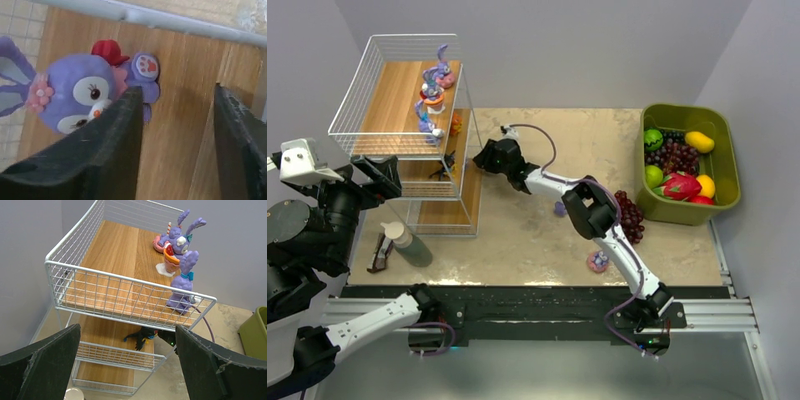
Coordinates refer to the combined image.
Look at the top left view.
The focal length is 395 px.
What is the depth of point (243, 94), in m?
0.15
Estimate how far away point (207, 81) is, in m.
0.17
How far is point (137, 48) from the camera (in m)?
0.20
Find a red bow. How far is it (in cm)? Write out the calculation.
Location: (108, 51)
Edges: (96, 43), (125, 60)
Span in pixels = sqrt((125 - 96)^2 + (60 - 43)^2) = 34 px
Real span ≈ 1.6 cm
Distance = focal length * real span / span in pixels = 395 * 1.6 / 34 = 18.6 cm
